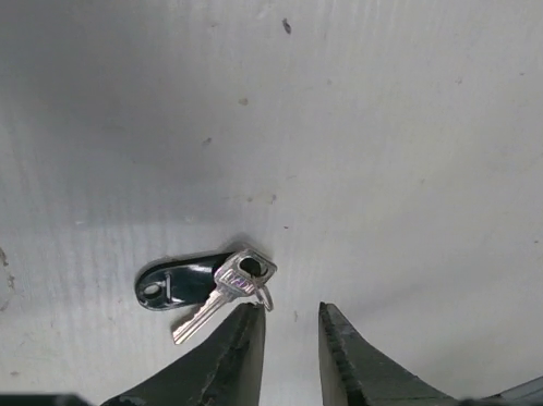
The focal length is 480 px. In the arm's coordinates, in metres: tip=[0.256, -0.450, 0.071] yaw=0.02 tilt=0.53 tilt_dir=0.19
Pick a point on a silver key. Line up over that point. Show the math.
Silver key: pixel (244, 272)
Going straight down, the gripper lands at: (233, 231)
Error right in the picture ≈ 0.002 m
Error up in the picture ≈ -0.019 m
Picture right, in the arm's axes = (cos(yaw), sin(yaw)) = (cos(0.02), sin(0.02)) = (1.000, 0.020)
Picture up, in the arm's axes = (-sin(yaw), cos(yaw)) = (-0.020, 1.000)
Move = error right × picture right + error up × picture up = 0.002 × (1.000, 0.020) + (-0.019) × (-0.020, 1.000) = (0.002, -0.019) m
New position = tip + move = (0.256, -0.450) + (0.002, -0.019) = (0.258, -0.469) m
Distance to move = √(0.002² + (-0.019)²) = 0.019 m
Lined up before moving (within 0.02 m)? 0.019 < 0.02, so yes
